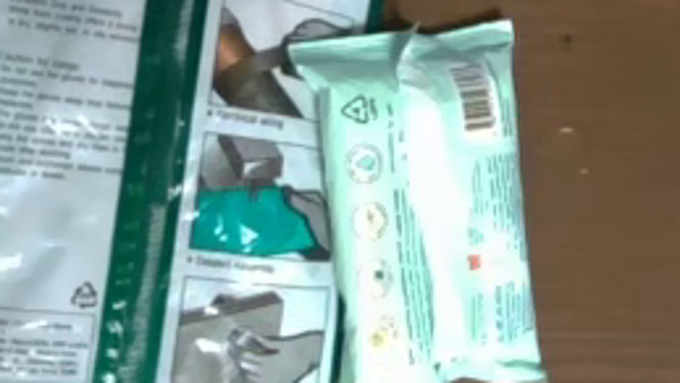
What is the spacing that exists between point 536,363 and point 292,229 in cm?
10.6

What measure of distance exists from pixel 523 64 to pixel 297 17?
0.095 m

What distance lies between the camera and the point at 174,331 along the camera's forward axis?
27.8 centimetres

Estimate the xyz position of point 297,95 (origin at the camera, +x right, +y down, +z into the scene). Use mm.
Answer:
(-14, -32, 281)

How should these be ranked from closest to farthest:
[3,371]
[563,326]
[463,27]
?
[3,371]
[463,27]
[563,326]

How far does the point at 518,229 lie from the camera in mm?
307

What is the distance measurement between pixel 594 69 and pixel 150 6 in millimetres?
174

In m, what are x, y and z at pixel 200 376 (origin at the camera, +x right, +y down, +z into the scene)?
(-0.046, 0.060, 0.281)

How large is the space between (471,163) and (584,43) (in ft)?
0.263

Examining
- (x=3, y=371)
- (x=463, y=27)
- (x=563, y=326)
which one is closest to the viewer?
(x=3, y=371)

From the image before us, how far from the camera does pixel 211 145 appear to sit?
0.904ft

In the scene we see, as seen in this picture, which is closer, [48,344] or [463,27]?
[48,344]

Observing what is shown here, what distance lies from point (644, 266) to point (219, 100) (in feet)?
0.612

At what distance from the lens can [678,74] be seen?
34.7cm

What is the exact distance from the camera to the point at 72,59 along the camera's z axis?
264 mm

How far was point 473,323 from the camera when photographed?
0.301 m

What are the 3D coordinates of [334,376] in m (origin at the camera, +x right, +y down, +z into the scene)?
(-0.002, 0.063, 0.296)

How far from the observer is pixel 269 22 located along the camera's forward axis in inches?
10.95

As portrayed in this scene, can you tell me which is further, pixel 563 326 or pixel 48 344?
pixel 563 326

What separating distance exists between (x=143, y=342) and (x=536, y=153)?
0.530ft

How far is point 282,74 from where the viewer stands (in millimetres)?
279

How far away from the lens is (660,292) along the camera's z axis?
13.85 inches

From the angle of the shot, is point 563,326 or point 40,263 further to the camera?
point 563,326
